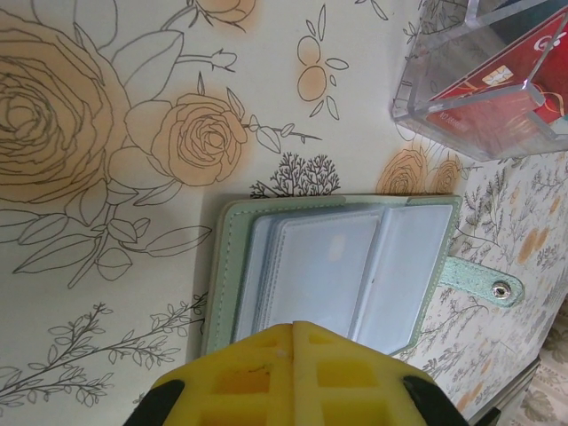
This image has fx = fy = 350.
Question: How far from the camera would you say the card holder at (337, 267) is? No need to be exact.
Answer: 14 cm.

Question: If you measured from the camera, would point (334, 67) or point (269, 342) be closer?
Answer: Point (269, 342).

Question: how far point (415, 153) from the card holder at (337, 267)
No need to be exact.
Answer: 7 cm.

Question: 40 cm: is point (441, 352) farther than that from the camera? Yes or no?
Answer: No.

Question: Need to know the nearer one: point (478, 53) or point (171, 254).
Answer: Point (171, 254).

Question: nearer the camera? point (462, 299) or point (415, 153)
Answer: Point (415, 153).

